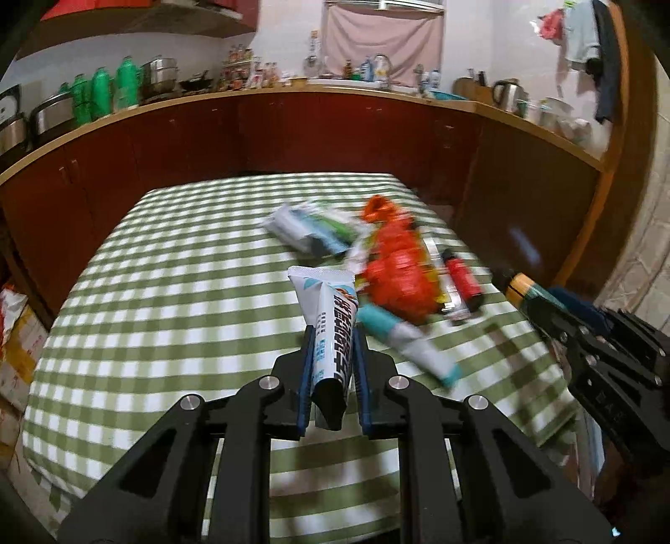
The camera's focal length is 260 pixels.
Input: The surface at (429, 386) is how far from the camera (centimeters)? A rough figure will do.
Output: 15 cm
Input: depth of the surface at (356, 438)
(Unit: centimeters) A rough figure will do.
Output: 12 cm
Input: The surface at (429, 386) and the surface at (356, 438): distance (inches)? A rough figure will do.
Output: 2 in
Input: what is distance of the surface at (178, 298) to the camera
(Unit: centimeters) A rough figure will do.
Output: 20 cm
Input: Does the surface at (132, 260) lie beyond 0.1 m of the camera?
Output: yes
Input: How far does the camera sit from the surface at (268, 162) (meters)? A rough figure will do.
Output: 1.90 m
